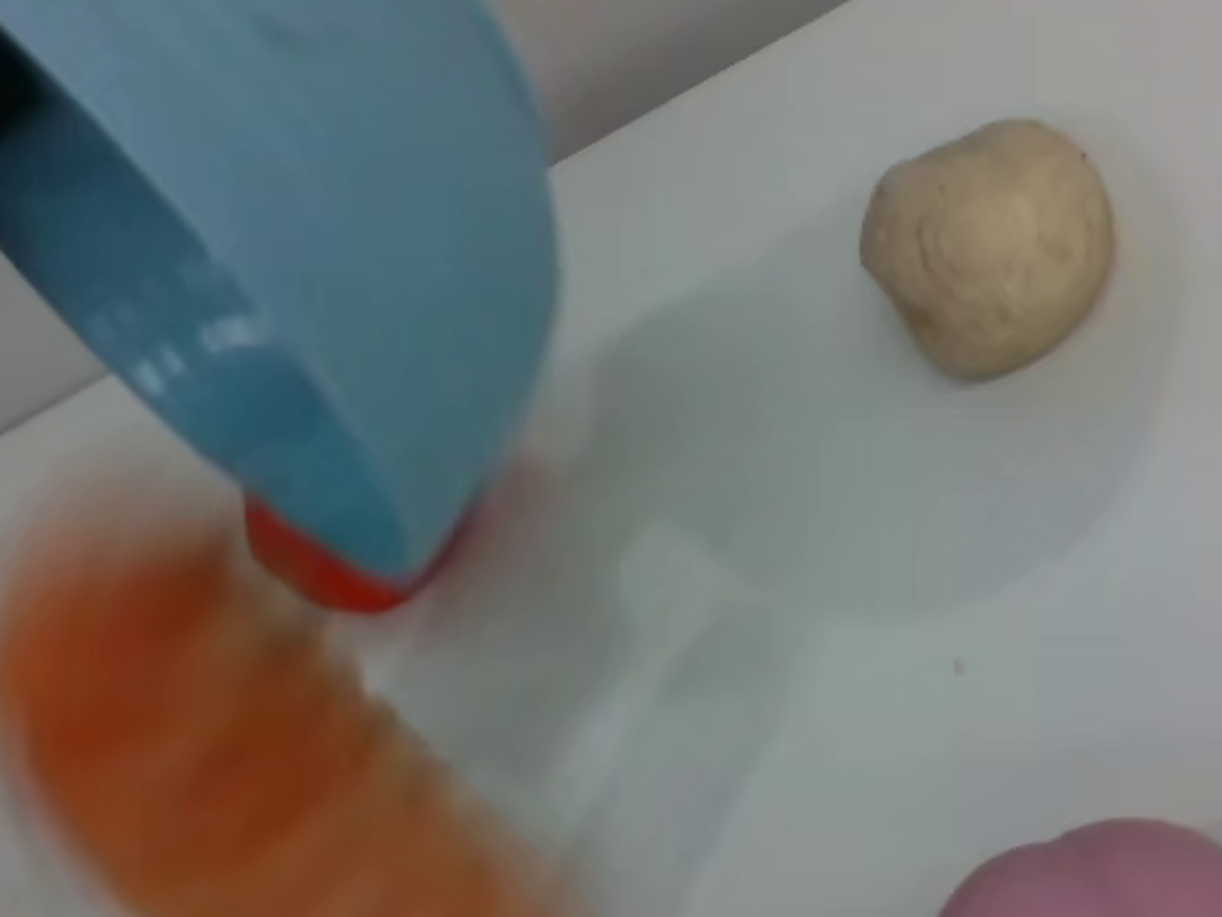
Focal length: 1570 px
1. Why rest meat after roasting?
Resting lets the juices settle so the meat stays moist when it's cut.
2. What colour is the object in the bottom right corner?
Pink
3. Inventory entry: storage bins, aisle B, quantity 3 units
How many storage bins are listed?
The entry lists 3 units.
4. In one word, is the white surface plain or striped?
Plain
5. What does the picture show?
A blue object reaches over a white surface with a rounded beige item, a blurry orange shape, something red and a pink object at the corner.
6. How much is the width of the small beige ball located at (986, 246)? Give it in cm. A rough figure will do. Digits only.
5
